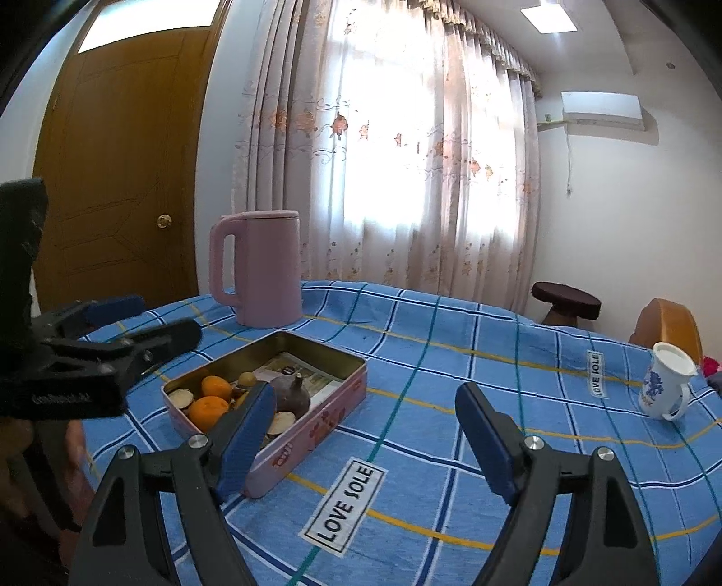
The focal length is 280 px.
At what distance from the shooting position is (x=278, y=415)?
0.233 metres

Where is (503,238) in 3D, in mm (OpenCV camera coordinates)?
(1078, -558, 1896)

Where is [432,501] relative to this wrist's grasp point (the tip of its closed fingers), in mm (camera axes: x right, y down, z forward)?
(55, 122, 57)

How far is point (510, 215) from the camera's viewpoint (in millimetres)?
1850

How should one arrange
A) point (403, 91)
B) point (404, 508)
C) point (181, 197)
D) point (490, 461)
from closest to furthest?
point (490, 461)
point (404, 508)
point (181, 197)
point (403, 91)

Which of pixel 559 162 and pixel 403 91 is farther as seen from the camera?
pixel 559 162

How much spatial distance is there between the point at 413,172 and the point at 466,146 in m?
0.464

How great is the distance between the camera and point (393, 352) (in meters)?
0.437

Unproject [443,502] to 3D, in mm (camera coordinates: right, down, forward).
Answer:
(66, 160, 183)

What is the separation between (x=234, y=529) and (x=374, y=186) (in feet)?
4.406

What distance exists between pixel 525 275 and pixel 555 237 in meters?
0.474

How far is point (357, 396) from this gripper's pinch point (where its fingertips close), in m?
0.182

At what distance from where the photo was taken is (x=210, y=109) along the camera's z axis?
0.773 m

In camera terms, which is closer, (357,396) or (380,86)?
(357,396)

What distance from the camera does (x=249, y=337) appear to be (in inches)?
17.62

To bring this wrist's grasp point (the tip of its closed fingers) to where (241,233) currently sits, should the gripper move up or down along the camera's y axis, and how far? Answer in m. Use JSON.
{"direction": "up", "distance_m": 0.172}

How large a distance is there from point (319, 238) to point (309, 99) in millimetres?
629

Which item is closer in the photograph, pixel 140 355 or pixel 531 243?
pixel 140 355

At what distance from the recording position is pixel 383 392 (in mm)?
332

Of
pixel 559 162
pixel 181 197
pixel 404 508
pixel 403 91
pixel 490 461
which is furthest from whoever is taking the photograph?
pixel 559 162

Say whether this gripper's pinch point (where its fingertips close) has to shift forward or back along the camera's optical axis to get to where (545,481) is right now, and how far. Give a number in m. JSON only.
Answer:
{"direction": "back", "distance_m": 0.075}

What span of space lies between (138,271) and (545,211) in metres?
2.905

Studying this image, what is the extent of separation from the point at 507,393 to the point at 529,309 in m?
2.301

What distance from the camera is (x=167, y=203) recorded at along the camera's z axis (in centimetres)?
83.1

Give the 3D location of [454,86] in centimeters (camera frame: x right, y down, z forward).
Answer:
(54.8, -136.3, 120.8)

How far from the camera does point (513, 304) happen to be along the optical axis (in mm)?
2181

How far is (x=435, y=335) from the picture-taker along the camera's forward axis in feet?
1.527
